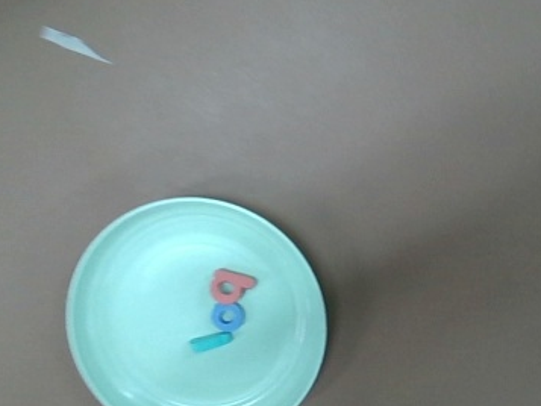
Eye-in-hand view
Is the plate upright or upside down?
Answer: The plate is upright, with its inside facing up.
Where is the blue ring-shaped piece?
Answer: It is on the plate, between the red piece and the teal piece.
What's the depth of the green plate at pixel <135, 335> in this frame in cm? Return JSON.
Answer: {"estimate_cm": 45.9}
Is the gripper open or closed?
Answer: The gripper isn't visible in the photo, so its state can't be told.
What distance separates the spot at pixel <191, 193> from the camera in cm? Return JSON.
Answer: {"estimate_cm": 45.2}
